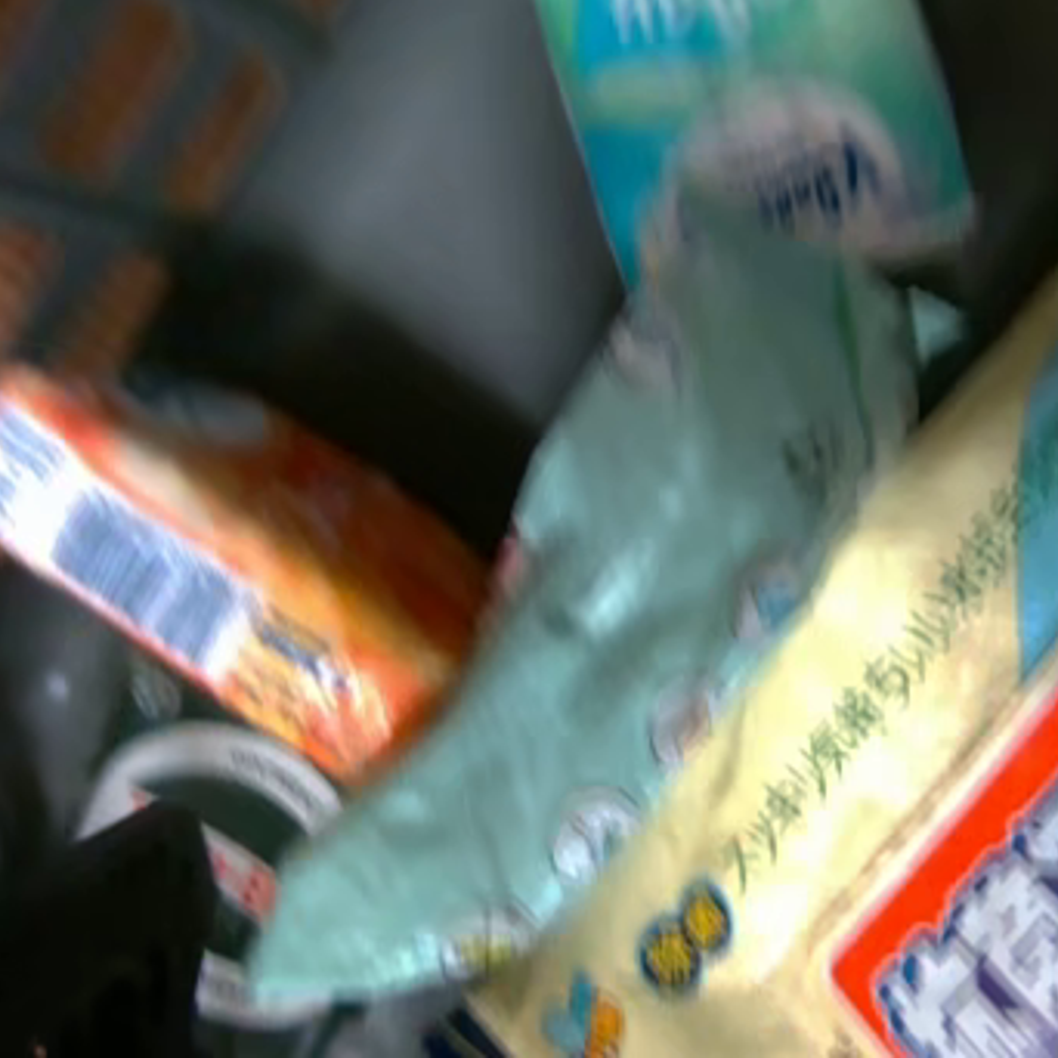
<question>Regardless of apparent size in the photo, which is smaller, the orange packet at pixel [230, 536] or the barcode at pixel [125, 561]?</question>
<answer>The barcode</answer>
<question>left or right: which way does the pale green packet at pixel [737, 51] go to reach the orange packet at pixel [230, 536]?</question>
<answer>Left</answer>
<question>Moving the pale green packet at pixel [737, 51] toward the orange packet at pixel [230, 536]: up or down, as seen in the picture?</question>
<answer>Down</answer>
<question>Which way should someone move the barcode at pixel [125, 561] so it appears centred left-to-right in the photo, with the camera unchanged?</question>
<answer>Right</answer>
